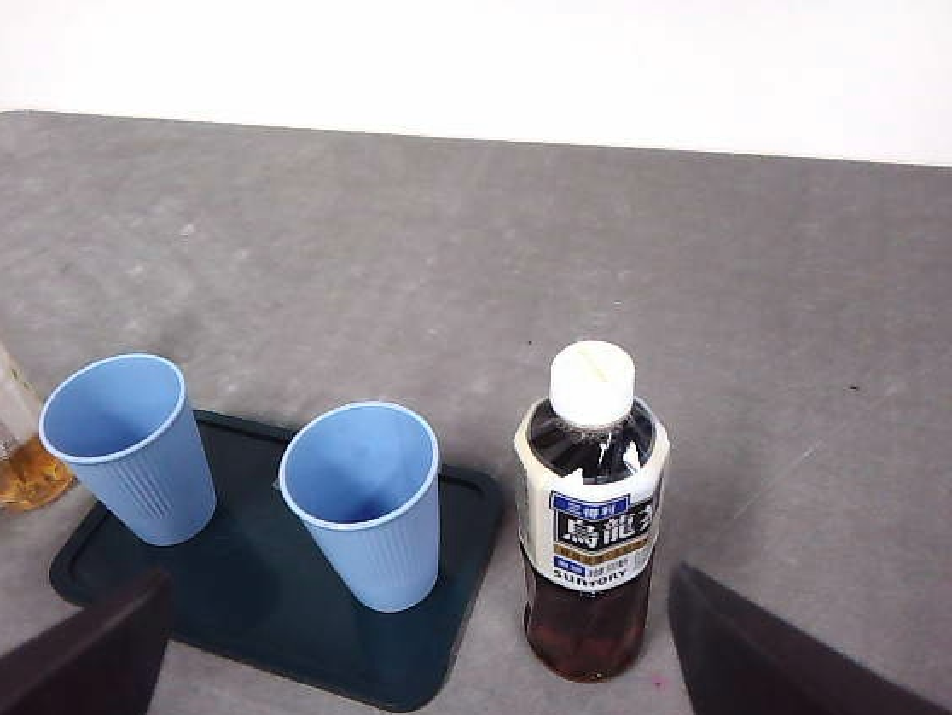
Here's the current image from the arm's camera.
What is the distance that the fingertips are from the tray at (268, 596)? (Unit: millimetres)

363

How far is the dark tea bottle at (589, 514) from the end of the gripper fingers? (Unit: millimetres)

188

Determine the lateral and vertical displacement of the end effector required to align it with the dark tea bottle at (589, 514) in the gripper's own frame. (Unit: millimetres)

right by 65; down by 75

